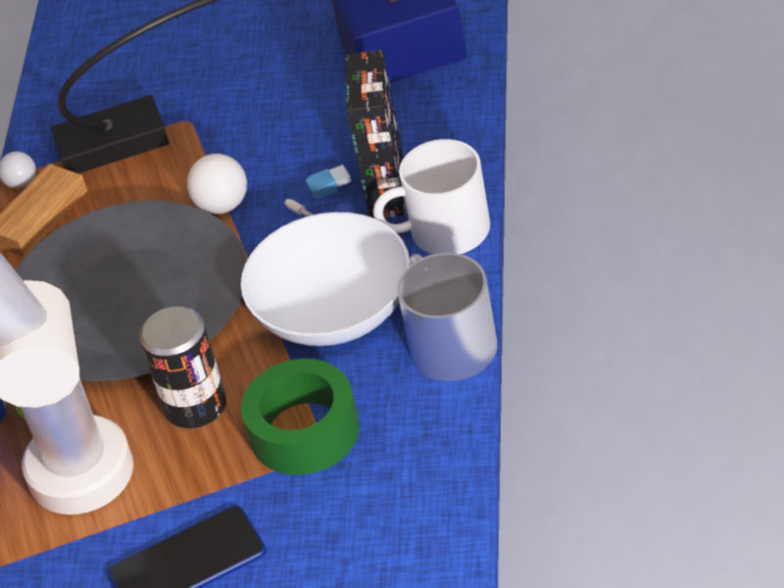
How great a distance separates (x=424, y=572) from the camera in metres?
2.183

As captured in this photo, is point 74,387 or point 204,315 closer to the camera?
point 74,387

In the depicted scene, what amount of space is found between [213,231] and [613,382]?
990mm

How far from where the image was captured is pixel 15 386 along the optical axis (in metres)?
2.161

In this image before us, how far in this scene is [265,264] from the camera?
2.452 m

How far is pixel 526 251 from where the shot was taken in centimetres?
355.0

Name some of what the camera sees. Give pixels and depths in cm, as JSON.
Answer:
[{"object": "phone", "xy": [193, 555], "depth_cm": 222.8}]

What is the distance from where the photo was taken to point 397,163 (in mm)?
2495

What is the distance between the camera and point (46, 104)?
274.8 cm

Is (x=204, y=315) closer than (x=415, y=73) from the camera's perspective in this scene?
Yes

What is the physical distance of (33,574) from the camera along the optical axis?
2.252 meters

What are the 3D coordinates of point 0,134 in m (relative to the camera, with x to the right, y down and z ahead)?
(-0.673, -0.274, 3.931)

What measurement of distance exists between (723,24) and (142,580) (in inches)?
77.25

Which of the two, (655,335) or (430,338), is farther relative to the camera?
(655,335)

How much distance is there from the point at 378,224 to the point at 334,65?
344 millimetres

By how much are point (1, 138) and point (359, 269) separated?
1609 mm

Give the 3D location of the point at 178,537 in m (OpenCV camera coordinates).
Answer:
(-0.209, 0.239, 2.246)

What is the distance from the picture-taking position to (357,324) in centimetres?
234.4
